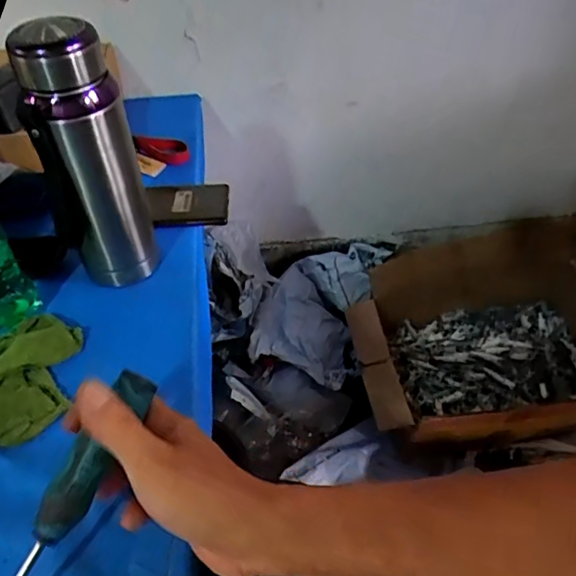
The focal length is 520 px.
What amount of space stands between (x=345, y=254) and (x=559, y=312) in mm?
512

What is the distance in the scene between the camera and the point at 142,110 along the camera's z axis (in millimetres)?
787

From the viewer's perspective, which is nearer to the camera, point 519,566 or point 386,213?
point 519,566

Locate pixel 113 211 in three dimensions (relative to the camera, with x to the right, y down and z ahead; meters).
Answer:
(-0.165, -0.072, 0.489)

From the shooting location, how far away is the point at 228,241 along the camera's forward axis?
0.986 m

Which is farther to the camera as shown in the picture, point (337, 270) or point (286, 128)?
point (337, 270)

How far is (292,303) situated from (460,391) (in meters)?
0.369

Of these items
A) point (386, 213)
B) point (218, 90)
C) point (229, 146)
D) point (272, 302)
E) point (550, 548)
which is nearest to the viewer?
point (550, 548)

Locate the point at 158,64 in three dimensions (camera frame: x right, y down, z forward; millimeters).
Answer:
(-207, -357, 825)

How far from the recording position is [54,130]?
0.416m

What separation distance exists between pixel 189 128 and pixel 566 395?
856mm

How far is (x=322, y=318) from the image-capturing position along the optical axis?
107.9 centimetres

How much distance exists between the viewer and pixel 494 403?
1.005 metres

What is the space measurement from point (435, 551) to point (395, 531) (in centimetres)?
2.3

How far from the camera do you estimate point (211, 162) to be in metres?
0.991

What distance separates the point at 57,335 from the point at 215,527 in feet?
0.890

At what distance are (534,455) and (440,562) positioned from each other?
0.902 m

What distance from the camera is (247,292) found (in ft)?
3.355

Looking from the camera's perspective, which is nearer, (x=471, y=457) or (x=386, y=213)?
(x=471, y=457)

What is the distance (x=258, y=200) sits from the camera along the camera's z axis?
1.041 metres

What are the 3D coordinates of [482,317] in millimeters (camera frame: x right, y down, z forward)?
(425, 65, 1149)

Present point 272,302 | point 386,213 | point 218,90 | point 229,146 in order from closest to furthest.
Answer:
1. point 218,90
2. point 229,146
3. point 272,302
4. point 386,213

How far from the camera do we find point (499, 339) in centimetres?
108.1
